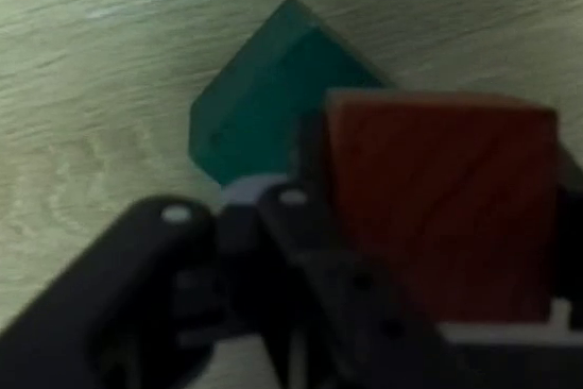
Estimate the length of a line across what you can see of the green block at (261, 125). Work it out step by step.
Real size ≈ 5.4 cm
Edges: (212, 179), (342, 38)
Apparent size = √((342 - 212)² + (179 - 38)²) = 192 px
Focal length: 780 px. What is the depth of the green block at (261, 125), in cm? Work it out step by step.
Depth = focal length × real size / apparent size = 780 × 5.4 / 192 = 21.9 cm
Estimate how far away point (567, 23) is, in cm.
25.9
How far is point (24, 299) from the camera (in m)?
0.27
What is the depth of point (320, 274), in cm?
9.8
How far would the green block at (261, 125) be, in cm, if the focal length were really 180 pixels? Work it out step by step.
Depth = focal length × real size / apparent size = 180 × 5.4 / 192 = 5.1 cm
